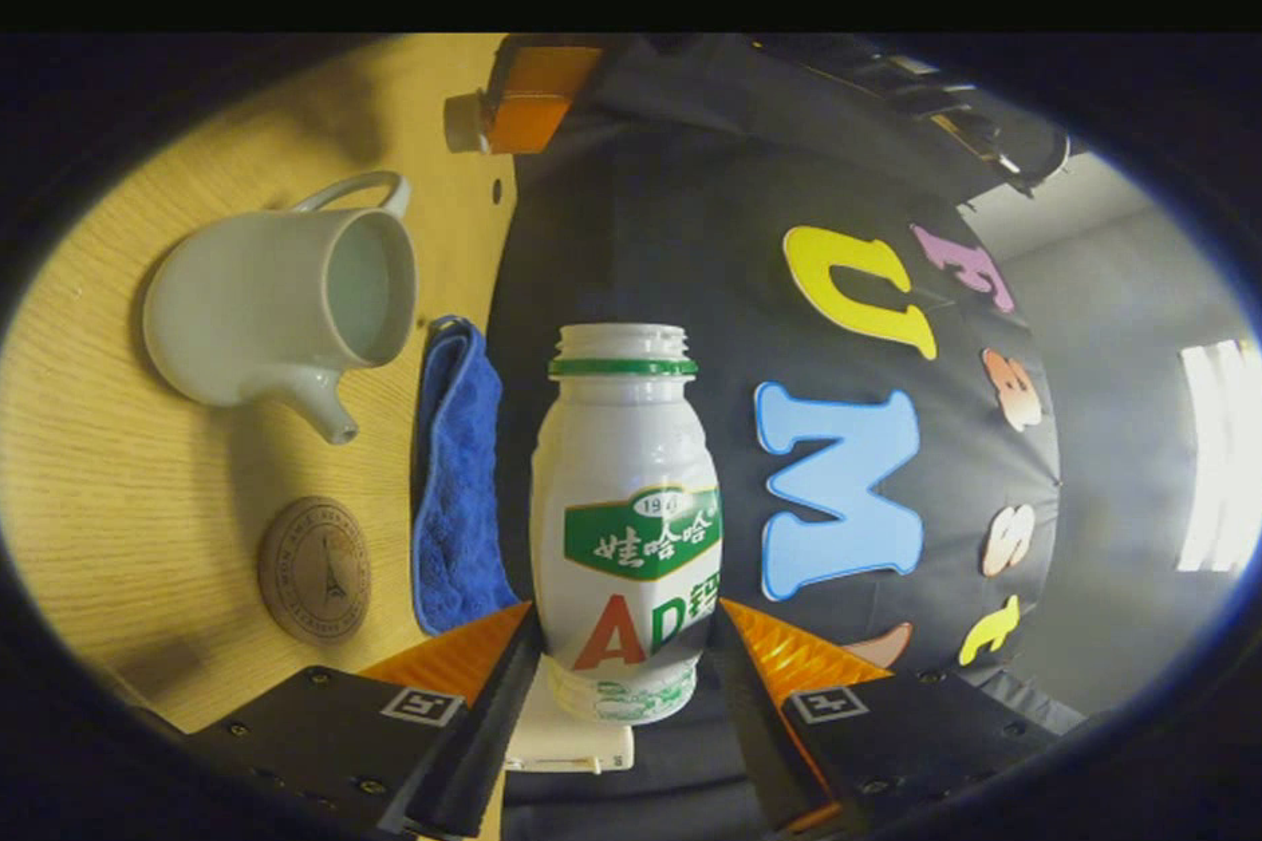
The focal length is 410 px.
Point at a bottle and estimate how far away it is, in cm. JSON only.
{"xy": [623, 468], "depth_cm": 10.1}
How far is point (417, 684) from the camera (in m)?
0.081
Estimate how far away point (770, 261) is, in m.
0.511
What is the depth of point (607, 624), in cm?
11.2
